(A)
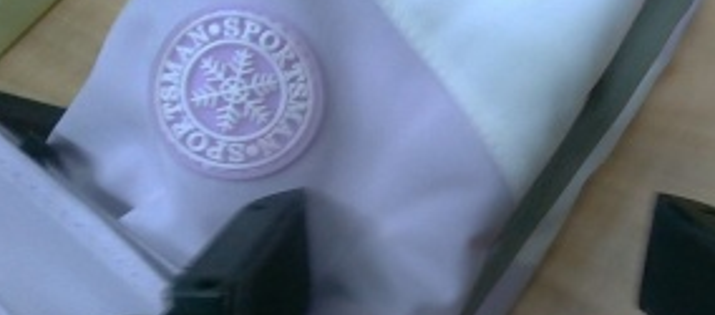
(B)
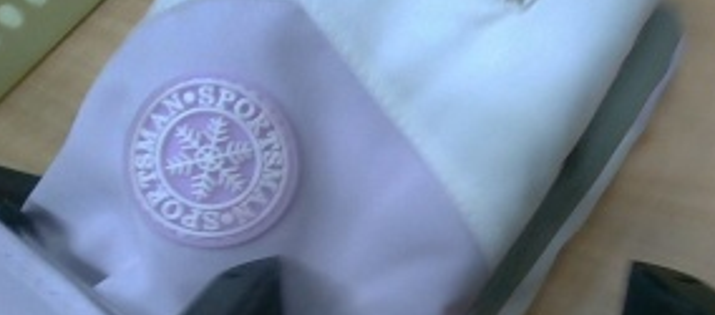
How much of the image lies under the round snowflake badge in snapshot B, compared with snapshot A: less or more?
less
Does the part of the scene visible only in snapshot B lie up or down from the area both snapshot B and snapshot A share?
up
